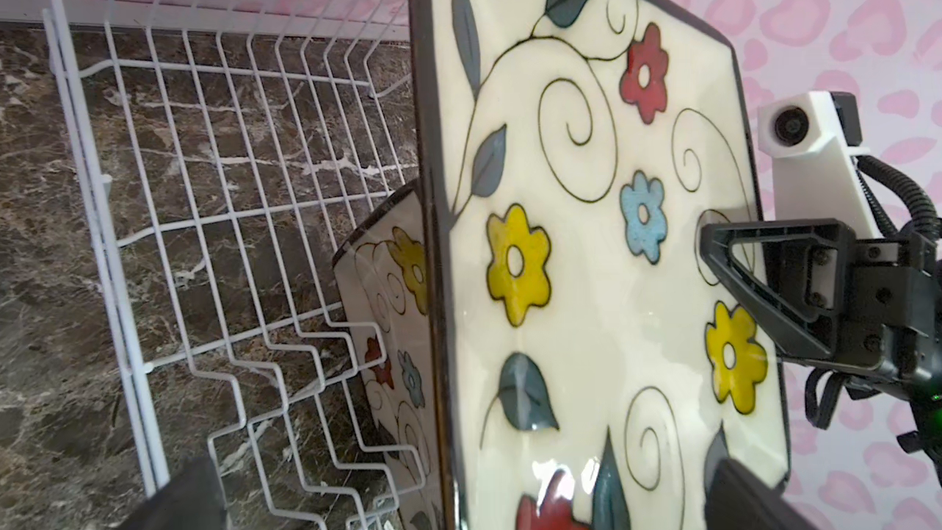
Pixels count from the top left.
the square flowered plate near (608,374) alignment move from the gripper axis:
Right: 5.0 cm, down: 3.8 cm
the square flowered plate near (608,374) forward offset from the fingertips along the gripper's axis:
6.5 cm
